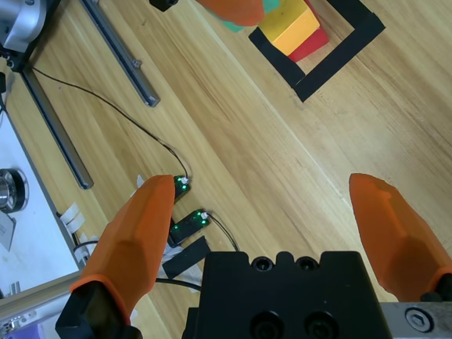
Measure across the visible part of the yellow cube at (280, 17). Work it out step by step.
Actual span ≈ 3.9 cm
Edges: (262, 32), (302, 0)
Apparent span = √((302 − 262)² + (32 − 0)²) = 51 px
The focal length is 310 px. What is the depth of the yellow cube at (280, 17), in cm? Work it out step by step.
Distance = focal length × actual span / apparent span = 310 × 3.9 / 51 = 23.7 cm
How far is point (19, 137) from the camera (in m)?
0.583
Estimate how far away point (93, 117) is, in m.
0.478
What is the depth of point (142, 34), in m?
0.421
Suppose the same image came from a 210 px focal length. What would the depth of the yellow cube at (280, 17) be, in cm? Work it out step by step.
Distance = focal length × actual span / apparent span = 210 × 3.9 / 51 = 16.1 cm
